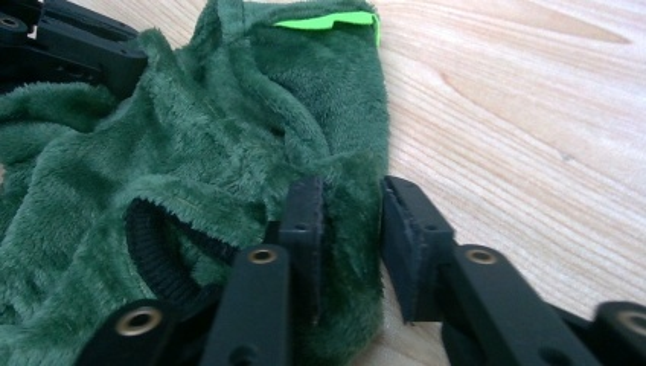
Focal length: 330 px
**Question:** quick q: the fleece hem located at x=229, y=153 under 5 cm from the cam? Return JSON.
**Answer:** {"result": false}

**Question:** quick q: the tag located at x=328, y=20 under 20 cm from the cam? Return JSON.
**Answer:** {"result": true}

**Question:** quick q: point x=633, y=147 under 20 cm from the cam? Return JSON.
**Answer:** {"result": true}

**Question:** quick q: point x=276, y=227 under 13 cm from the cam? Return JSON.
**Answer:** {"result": true}

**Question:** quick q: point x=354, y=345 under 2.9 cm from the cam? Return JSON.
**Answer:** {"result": false}

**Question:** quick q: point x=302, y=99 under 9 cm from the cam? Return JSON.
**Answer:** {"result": false}

